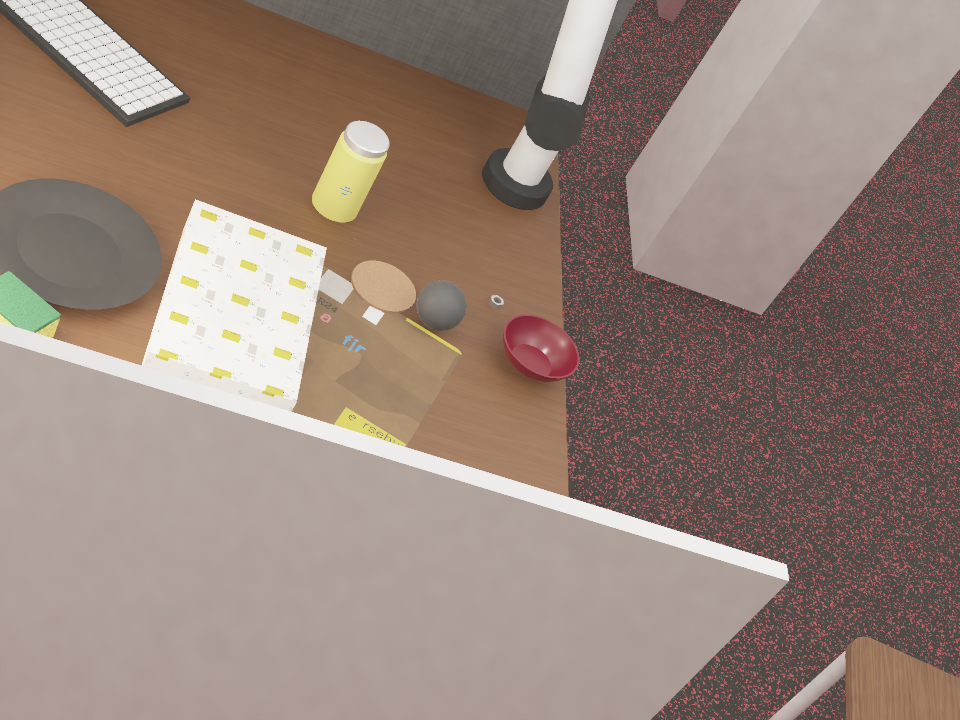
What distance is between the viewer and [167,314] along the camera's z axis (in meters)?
1.838

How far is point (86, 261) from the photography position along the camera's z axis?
6.288 ft

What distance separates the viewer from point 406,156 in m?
2.367

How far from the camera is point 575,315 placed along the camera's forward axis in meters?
3.466

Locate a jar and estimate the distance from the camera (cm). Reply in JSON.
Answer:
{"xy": [350, 171], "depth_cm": 211.3}

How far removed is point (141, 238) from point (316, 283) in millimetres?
240

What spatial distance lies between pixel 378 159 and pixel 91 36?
486 mm

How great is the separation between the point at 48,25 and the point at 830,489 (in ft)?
6.825

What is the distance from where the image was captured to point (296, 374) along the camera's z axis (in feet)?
6.112

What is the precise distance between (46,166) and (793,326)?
2.296 metres

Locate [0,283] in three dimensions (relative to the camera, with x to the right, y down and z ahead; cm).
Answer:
(-57.8, -9.2, 178.2)

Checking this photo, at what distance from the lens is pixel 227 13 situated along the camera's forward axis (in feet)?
7.936

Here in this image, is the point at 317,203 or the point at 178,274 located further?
the point at 317,203

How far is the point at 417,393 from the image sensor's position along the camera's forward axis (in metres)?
2.019

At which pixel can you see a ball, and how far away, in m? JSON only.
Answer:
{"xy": [441, 305], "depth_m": 2.069}

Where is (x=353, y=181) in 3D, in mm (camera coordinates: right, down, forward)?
(-182, -257, 2124)

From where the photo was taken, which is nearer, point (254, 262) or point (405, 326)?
point (254, 262)

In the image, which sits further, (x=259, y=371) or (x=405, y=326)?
(x=405, y=326)

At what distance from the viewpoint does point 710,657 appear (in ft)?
5.007
